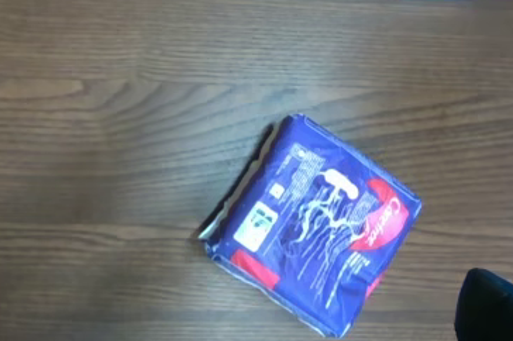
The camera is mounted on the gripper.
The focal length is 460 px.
the purple packet @ (306, 234) forward separation from the jaw tips along the gripper's axis (cm): 19.9
the purple packet @ (306, 234) left or right of hand: right
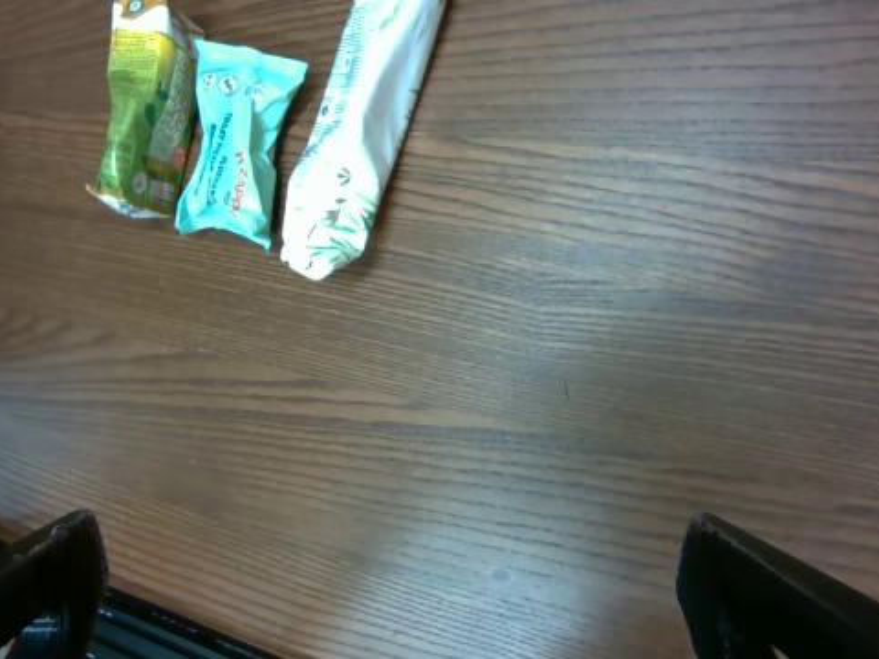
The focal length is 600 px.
the yellow-green packet @ (134, 189) forward separation from the jaw tips along the gripper's axis (cm): 31.4
the white squeeze tube @ (317, 194) left or right of hand: left
